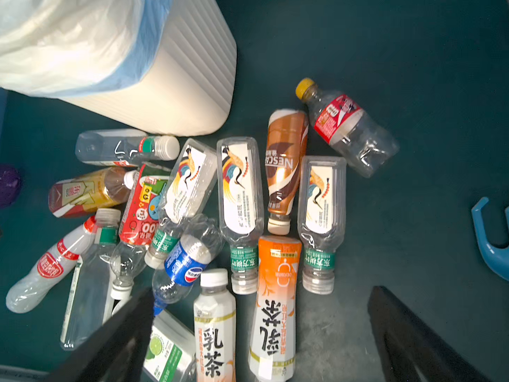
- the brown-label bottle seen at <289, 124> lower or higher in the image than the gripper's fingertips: Higher
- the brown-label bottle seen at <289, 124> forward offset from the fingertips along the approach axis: 25 centimeters
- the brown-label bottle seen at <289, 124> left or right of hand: Right
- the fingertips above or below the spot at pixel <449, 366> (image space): Above
